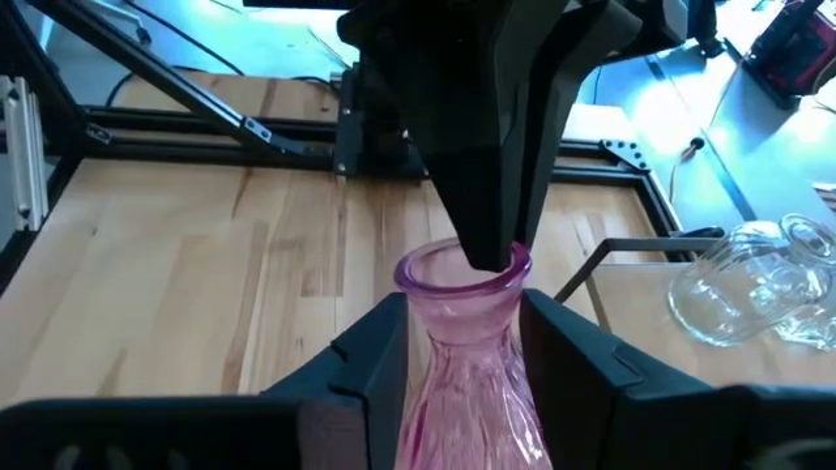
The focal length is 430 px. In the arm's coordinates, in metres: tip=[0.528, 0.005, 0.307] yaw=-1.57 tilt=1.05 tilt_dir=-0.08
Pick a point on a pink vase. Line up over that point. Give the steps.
Pink vase: at (477, 380)
Going straight down, the gripper lands at: (467, 306)
Error right in the image: about 0.007 m
Error up in the image: about -0.011 m
Image right, in the arm's axes = (cos(yaw), sin(yaw)) = (cos(-1.57), sin(-1.57)) = (0.001, -1.000)
Image up, in the arm's axes = (-sin(yaw), cos(yaw)) = (1.000, 0.001)
Move = error right * image right + error up * image up = 0.007 * (0.001, -1.000) + (-0.011) * (1.000, 0.001) = (-0.011, -0.007) m
Target = tip + move = (0.528, 0.005) + (-0.011, -0.007) = (0.517, -0.002) m
Distance to move = sqrt((-0.011)^2 + (-0.007)^2) = 0.013 m
Lined up already (within 0.02 m)? 0.013 < 0.02, so yes
